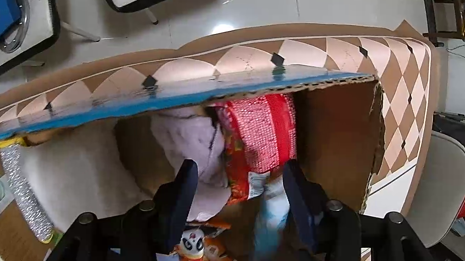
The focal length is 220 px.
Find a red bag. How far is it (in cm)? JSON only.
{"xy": [259, 126], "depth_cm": 14.8}
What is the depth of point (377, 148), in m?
0.10
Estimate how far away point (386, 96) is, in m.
0.23
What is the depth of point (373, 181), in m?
0.27
